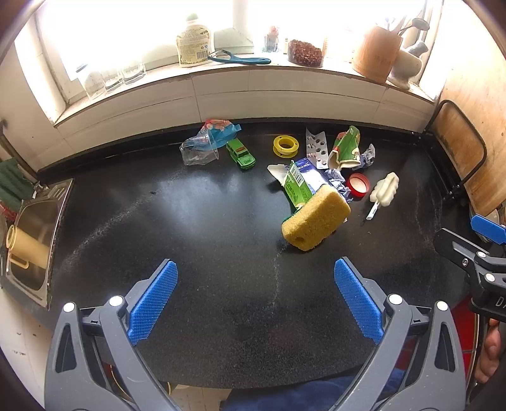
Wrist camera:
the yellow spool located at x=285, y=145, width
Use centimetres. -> Roughly 5.7 centimetres.
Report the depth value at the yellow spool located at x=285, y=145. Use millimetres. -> Depth: 425 millimetres.
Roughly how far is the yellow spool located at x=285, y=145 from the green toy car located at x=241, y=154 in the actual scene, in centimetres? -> Somewhere around 11.0 centimetres.
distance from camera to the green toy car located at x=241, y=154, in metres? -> Looks like 0.388 metres.
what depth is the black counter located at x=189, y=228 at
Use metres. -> Estimated at 0.334 metres.
